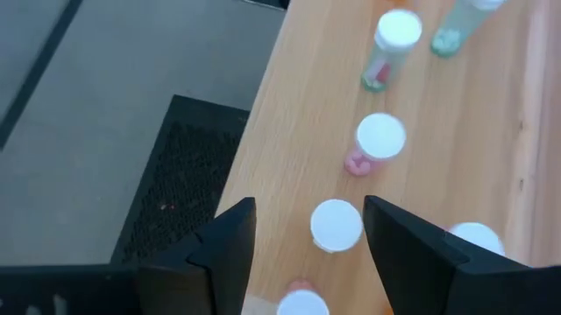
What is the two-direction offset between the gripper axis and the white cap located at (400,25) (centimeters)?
Shift 6.1cm right and 7.4cm up.

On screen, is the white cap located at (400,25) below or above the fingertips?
The white cap located at (400,25) appears above the fingertips in the picture.

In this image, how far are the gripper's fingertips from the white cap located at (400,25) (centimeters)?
That's about 13.4cm.

